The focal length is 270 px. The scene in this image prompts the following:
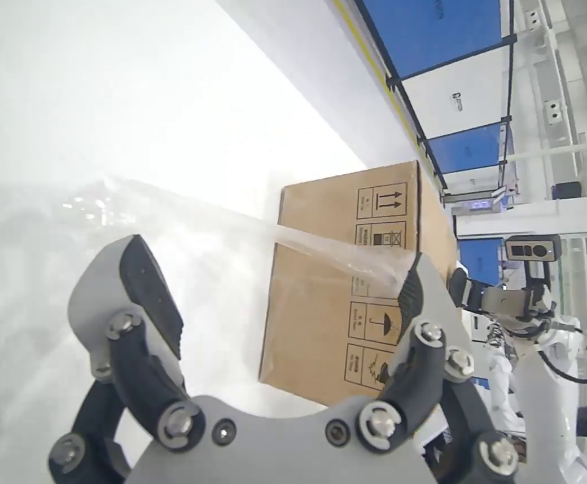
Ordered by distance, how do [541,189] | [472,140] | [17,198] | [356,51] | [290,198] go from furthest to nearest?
1. [541,189]
2. [472,140]
3. [356,51]
4. [290,198]
5. [17,198]

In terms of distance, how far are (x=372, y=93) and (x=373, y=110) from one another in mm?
157

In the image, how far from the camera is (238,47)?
294 mm

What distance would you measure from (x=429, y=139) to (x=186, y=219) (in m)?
4.581

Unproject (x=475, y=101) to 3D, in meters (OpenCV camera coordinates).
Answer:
(2.125, -1.647, 3.123)

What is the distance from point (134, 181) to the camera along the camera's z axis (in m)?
0.200

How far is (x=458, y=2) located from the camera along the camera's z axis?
2.004m

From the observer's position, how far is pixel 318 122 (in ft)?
1.427

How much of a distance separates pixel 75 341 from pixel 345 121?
7.151ft

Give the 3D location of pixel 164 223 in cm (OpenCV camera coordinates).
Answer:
(-10.9, -1.6, 22.2)

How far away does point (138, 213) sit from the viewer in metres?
0.203

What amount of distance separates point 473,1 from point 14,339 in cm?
308.8

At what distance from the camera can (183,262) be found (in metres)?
0.235

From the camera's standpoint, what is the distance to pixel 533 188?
657.7 centimetres

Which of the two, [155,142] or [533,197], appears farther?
[533,197]

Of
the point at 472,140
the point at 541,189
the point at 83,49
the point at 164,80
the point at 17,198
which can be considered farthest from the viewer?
the point at 541,189

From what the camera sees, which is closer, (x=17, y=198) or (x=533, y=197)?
(x=17, y=198)

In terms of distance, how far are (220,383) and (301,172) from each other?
287 mm

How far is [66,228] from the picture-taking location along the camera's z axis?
0.162 metres

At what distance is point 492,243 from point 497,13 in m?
6.418

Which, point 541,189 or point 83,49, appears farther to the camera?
point 541,189

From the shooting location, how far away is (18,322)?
14.2 cm

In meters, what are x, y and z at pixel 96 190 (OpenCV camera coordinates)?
(-0.137, -0.036, 0.178)
